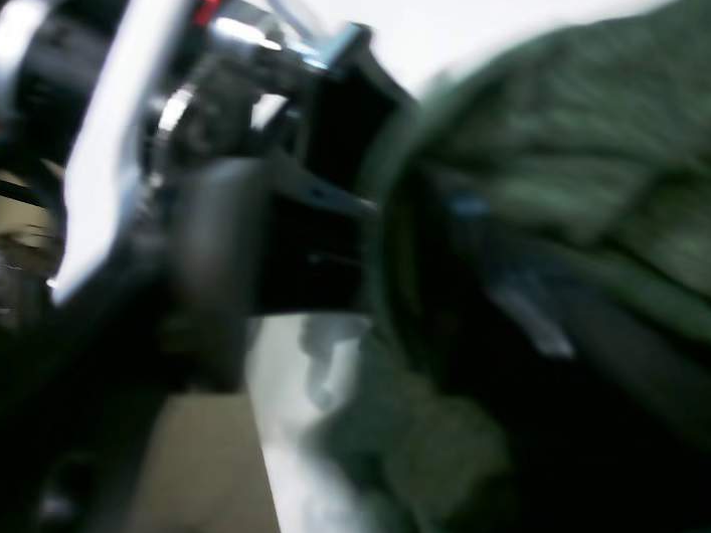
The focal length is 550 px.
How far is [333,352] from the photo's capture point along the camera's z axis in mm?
234

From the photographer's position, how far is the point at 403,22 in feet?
0.805

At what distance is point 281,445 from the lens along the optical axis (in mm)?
246

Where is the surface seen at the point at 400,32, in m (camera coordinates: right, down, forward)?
(0.021, -0.107, 0.245)

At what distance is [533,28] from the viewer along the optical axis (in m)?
0.197

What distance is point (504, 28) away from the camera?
0.206m

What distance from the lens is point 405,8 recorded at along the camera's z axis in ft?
0.808

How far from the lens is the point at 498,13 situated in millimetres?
210

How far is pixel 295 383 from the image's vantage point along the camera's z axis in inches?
9.71

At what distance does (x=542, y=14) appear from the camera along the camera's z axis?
0.196 m

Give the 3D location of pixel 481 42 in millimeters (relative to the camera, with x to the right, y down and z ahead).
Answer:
(50, -89, 213)
